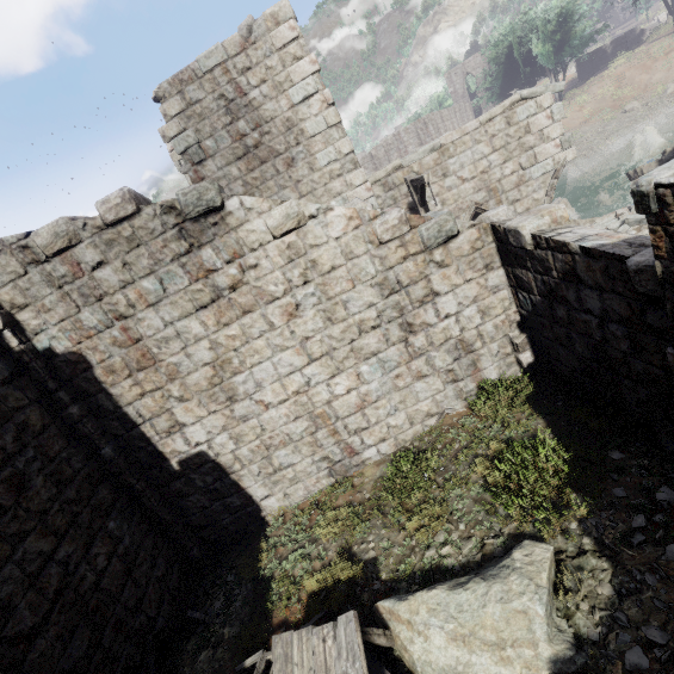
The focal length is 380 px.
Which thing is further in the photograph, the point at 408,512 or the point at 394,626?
the point at 408,512

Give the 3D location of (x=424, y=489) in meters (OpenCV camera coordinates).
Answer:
(1.52, 2.67, 6.57)

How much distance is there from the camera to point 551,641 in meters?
3.98

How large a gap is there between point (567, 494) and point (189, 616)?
6.91m

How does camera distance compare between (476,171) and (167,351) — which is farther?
(476,171)

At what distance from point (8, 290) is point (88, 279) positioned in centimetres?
136

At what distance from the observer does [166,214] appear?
6.62 meters

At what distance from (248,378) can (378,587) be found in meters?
4.25

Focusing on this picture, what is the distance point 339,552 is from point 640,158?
3196cm

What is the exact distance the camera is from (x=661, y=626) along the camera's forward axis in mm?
3690

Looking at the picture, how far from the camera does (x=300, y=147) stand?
10.8m

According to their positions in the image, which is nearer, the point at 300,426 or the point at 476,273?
the point at 476,273

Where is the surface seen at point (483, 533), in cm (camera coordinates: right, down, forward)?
(219, 293, 556)

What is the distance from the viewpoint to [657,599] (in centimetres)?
386

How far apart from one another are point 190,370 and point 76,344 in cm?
204

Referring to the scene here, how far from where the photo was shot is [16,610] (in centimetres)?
495

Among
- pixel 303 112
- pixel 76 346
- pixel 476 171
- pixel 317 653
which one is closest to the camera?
pixel 317 653

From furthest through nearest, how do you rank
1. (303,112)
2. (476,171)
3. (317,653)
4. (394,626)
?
(476,171) > (303,112) > (394,626) > (317,653)

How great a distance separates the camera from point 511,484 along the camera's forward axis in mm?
5584

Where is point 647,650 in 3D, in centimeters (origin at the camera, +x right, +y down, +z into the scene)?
(304, 308, 360)

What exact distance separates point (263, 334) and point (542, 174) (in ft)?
33.5

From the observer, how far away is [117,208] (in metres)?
6.49

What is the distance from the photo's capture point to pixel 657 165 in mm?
12143
